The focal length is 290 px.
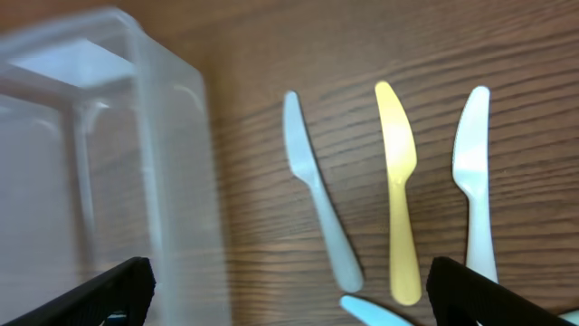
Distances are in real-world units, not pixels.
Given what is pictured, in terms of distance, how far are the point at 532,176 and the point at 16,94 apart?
1.477 ft

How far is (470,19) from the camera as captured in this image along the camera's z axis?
0.216 m

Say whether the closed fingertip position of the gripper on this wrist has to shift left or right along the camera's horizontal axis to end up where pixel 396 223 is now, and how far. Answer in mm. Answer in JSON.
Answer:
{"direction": "right", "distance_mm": 87}

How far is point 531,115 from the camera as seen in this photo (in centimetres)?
20.6

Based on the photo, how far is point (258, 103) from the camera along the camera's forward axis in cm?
26.6

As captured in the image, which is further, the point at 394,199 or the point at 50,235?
the point at 50,235

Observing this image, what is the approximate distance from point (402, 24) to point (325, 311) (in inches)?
9.56

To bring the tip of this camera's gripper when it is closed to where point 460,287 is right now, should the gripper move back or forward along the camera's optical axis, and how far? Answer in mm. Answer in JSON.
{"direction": "back", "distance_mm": 18}

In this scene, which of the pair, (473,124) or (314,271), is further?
(314,271)

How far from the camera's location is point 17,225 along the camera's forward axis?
0.354 metres

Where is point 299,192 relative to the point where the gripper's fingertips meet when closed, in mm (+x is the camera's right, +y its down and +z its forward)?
(12, -8, 160)

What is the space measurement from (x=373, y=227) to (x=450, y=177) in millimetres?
70

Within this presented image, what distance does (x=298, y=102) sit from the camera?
0.255 meters

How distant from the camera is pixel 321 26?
9.80 inches

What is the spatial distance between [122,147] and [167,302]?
167mm

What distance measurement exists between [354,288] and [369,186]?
0.085 metres

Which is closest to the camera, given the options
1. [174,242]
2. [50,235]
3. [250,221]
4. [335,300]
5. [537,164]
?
[537,164]

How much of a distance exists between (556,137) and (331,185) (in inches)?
6.32

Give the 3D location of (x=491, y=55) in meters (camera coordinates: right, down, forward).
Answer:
(0.150, -0.078, 0.213)

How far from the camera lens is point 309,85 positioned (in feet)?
0.827

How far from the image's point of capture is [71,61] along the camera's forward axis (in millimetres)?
243

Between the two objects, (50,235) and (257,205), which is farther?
(50,235)

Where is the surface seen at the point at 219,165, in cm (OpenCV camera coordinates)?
(-6.4, 0.3, 27.7)

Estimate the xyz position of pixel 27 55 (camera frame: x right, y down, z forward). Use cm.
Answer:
(-20.5, -8.4, 22.9)

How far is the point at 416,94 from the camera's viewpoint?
0.227 m

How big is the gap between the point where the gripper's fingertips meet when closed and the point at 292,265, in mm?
172

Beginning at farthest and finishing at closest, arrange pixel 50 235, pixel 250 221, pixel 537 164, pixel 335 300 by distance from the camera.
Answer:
pixel 50 235
pixel 250 221
pixel 335 300
pixel 537 164
